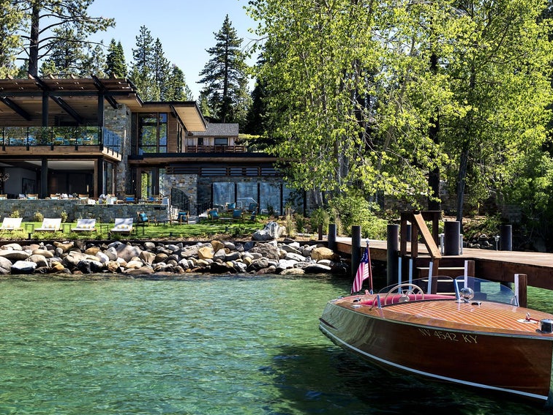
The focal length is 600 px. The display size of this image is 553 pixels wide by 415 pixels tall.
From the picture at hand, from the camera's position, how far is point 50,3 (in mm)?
42400

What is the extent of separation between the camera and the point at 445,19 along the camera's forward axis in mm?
27816

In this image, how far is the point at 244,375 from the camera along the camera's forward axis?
8840mm

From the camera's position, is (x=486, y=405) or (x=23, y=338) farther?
(x=23, y=338)

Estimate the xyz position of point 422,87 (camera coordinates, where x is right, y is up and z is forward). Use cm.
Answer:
(587, 484, 2450)

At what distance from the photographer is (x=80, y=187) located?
41725 millimetres

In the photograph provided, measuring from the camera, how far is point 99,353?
9906mm

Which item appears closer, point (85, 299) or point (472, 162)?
point (85, 299)

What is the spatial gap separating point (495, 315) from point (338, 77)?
57.2 ft

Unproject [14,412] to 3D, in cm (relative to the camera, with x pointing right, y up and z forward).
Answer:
(-318, -248, 714)

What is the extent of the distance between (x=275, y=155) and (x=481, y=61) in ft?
44.0

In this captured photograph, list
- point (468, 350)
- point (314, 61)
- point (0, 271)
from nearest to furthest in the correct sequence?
point (468, 350) < point (0, 271) < point (314, 61)

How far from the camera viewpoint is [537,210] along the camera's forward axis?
28.0 metres

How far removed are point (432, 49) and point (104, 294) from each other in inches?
685

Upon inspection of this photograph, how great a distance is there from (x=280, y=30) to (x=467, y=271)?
1542 cm

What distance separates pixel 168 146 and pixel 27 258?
18975 mm

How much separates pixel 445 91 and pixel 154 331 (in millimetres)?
17312

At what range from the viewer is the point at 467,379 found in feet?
24.4

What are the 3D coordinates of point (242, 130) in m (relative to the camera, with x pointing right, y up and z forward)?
(-3.51, 7.89, 61.48)

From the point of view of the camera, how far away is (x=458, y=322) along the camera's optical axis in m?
7.43

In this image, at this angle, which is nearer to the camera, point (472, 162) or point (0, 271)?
point (0, 271)

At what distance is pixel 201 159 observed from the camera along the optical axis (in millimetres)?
37184

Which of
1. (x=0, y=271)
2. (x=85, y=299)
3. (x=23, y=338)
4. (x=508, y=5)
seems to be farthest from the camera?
(x=508, y=5)
